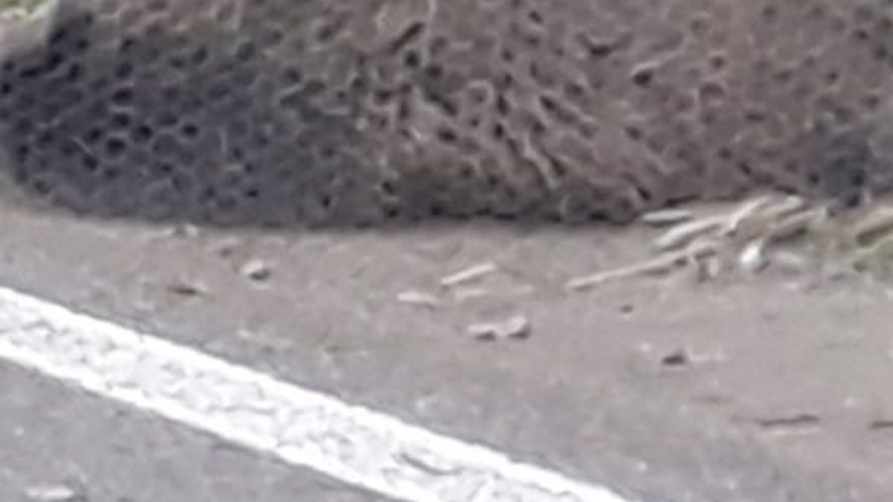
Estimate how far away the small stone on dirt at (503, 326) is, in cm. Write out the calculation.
Opposite edges: (468, 334), (531, 325)
Actual size ≈ 9.9 cm
Size in pixels = √((531 - 468)² + (334 - 325)²) = 64 px
Focal length ≈ 3740 px
Distance from the camera = focal length · actual size / size in pixels = 3740 · 9.9 / 64 = 578.5 cm
